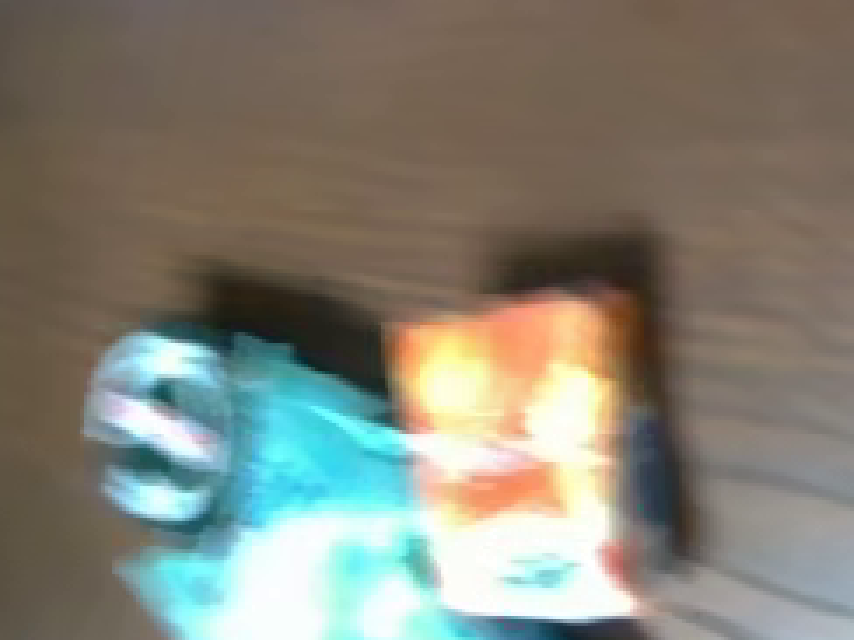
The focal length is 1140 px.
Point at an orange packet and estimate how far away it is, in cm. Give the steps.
Position in the image: (502, 372)
Edge pixels: (508, 303), (519, 618)
Span in the image = √((519 − 508)² + (618 − 303)²) = 315 px
Real span ≈ 7.4 cm
Distance = focal length × real span / span in the image = 1140 × 7.4 / 315 = 26.8 cm
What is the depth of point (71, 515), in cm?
45.4
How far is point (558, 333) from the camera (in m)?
0.255
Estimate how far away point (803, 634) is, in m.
0.253
